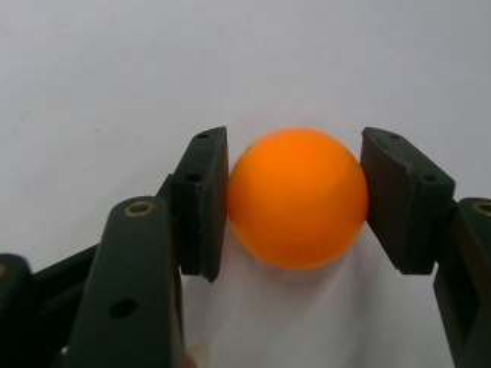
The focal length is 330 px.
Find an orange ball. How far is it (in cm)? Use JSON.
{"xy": [296, 200], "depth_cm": 8.6}
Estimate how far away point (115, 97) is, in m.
0.123
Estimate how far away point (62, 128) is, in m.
0.116
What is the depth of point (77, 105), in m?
0.120
